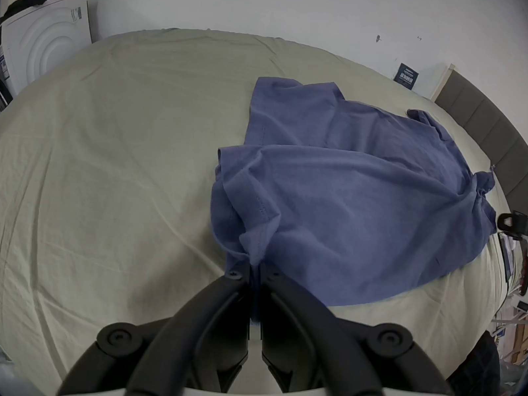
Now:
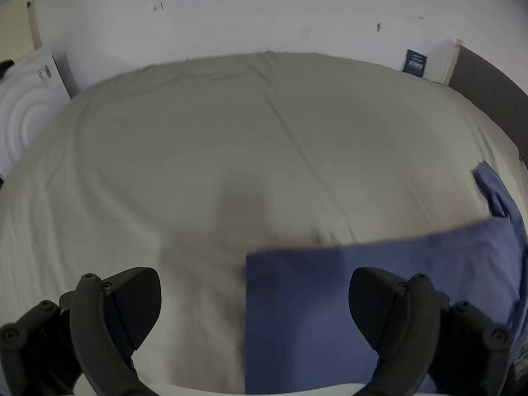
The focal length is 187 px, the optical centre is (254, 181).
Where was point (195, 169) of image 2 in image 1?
[218, 75]
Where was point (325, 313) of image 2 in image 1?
[295, 140]
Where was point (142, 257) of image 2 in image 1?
[174, 101]
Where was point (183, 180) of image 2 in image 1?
[209, 77]
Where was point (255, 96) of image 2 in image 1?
[263, 56]
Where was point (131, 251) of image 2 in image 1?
[165, 99]
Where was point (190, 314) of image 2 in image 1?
[203, 125]
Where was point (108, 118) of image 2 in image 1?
[143, 50]
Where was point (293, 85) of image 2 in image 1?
[292, 58]
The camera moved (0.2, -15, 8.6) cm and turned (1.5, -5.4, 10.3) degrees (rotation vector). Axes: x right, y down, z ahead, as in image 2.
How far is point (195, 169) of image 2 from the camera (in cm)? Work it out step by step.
Same point in image 1: (218, 75)
Lens distortion: too large to triangulate
Estimated depth: about 21.2 cm
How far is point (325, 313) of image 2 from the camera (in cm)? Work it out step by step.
Same point in image 1: (295, 140)
Lens distortion: too large to triangulate
Estimated depth: about 11.4 cm
